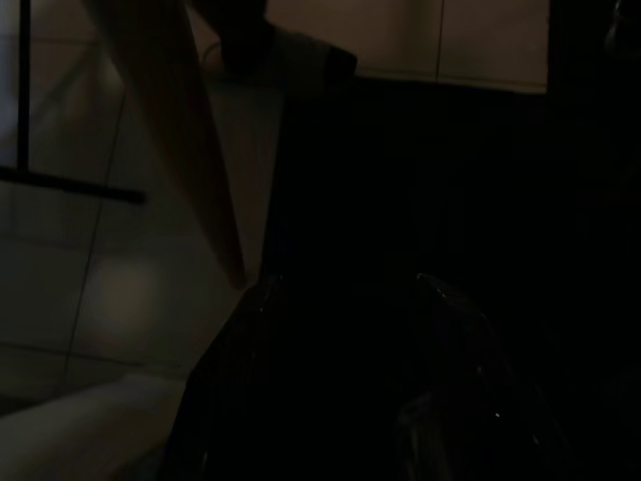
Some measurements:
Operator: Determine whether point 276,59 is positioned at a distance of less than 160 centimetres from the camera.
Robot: Yes
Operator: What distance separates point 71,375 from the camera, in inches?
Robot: 27.0 inches
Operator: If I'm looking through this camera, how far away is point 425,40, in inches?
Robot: 29.6 inches
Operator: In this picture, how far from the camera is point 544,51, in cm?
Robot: 74.0 centimetres
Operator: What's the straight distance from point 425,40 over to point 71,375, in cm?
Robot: 89.1 centimetres
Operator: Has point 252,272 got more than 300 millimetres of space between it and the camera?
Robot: Yes
